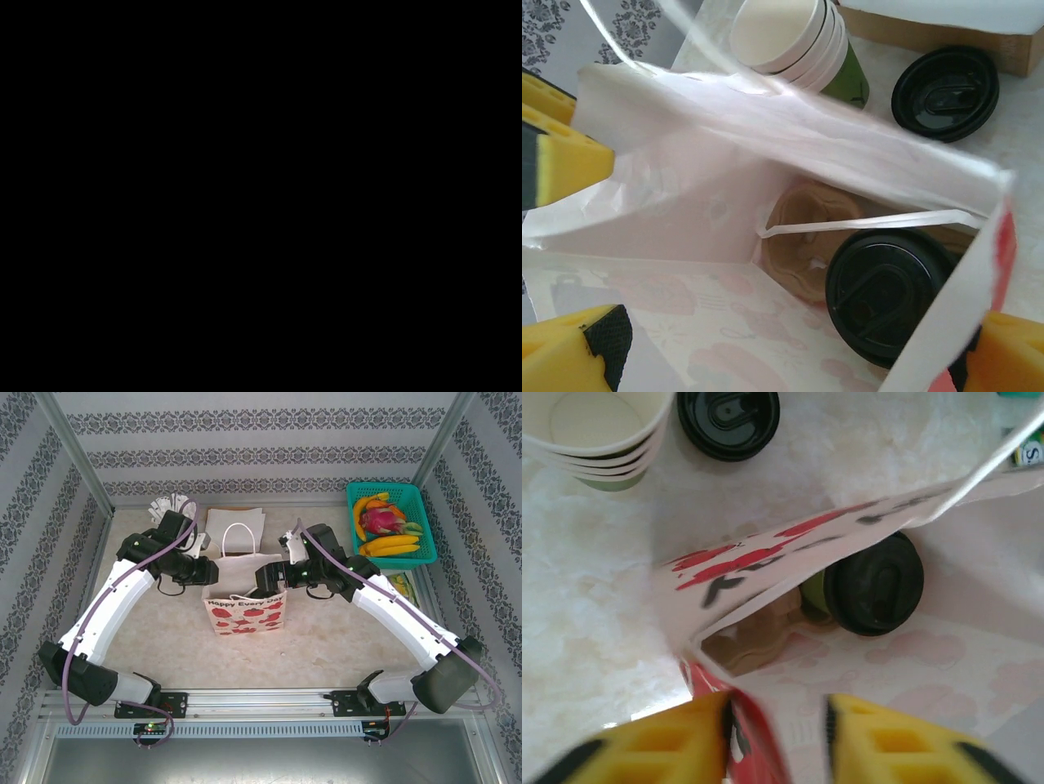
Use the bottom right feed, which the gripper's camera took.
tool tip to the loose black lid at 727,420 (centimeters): 28.2
